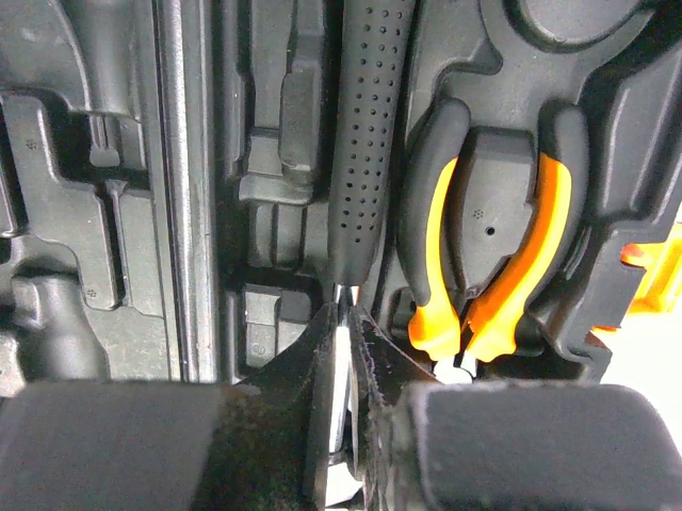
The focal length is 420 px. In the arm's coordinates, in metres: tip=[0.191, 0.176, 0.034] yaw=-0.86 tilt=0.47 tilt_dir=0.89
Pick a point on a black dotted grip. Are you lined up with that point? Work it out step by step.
Black dotted grip: at (375, 26)
Where the gripper would land: (343, 307)
Gap right in the picture ≈ 0.010 m
Gap up in the picture ≈ 0.090 m
Picture right, in the arm's axes = (cos(yaw), sin(yaw)) = (cos(-0.86), sin(-0.86)) = (0.652, -0.758)
Picture up, in the arm's axes = (-sin(yaw), cos(yaw)) = (0.758, 0.652)
Move = gap right · picture right + gap up · picture up = 0.010 · (0.652, -0.758) + 0.090 · (0.758, 0.652) = (0.075, 0.051) m
Goal = tip + move = (0.191, 0.176) + (0.075, 0.051) = (0.266, 0.227) m
Length of the move = √(0.075² + 0.051²) = 0.091 m
Lined up (within 0.02 m)? 0.091 ≥ 0.02, so no
